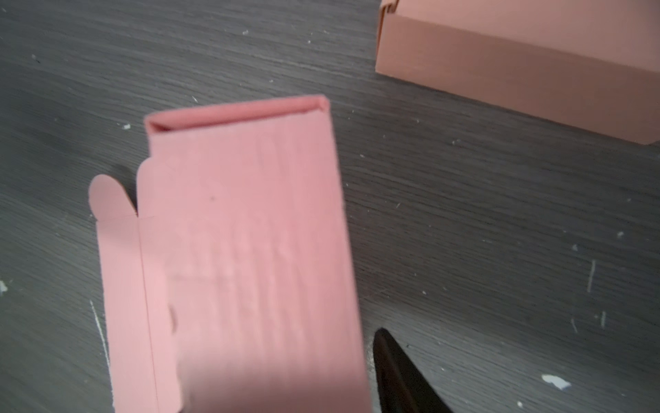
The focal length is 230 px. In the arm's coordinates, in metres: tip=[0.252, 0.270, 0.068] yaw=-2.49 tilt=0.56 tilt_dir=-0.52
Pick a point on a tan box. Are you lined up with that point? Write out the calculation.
Tan box: at (562, 61)
Spot straight below the gripper: (333, 295)
Offset right in the image ~ 0.102 m
Offset up in the image ~ 0.109 m
Image right, in the arm's axes = (cos(yaw), sin(yaw)) = (cos(-2.49), sin(-2.49)) = (-0.795, -0.606)
Image up, in the arm's axes = (-sin(yaw), cos(yaw)) = (0.606, -0.795)
Move = offset right * image right + offset up * image up = 0.102 * (-0.795, -0.606) + 0.109 * (0.606, -0.795) = (-0.015, -0.148) m
New position = tip + move = (0.252, 0.270) + (-0.015, -0.148) = (0.237, 0.122) m
Length of the move = sqrt((-0.015)**2 + (-0.148)**2) = 0.149 m
Lined up (within 0.02 m)? 0.149 >= 0.02, so no
